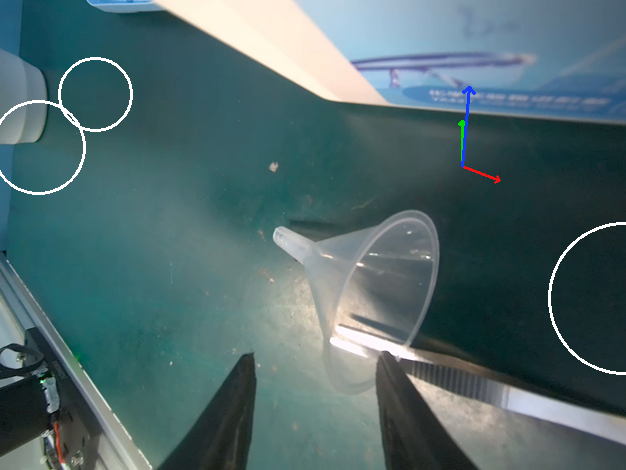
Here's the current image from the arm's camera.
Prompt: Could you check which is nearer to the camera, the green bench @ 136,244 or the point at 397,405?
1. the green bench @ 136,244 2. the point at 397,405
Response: 2. the point at 397,405

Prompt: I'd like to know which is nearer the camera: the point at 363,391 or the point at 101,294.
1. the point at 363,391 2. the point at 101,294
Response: 1. the point at 363,391

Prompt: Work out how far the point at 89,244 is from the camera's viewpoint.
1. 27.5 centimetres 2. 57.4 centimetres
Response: 1. 27.5 centimetres

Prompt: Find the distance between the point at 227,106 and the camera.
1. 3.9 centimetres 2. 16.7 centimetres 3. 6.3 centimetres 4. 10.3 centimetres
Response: 2. 16.7 centimetres

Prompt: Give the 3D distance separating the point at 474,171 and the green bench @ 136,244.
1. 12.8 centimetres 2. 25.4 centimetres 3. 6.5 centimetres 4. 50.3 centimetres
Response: 2. 25.4 centimetres

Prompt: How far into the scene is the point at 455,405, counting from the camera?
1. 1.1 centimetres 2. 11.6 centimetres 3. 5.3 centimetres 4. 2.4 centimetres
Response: 2. 11.6 centimetres

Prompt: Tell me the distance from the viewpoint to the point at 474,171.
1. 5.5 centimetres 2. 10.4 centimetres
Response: 2. 10.4 centimetres

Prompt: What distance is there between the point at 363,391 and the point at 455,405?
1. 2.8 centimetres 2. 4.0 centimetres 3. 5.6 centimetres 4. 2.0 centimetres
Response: 2. 4.0 centimetres

